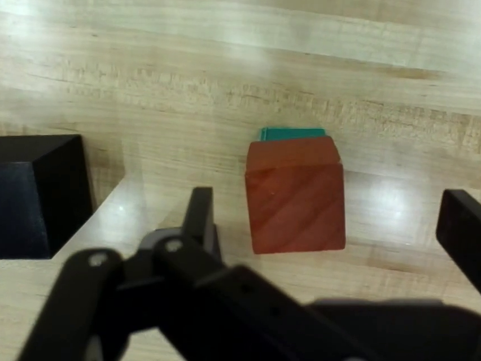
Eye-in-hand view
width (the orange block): 48 millimeters.
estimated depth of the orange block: 204 millimeters.
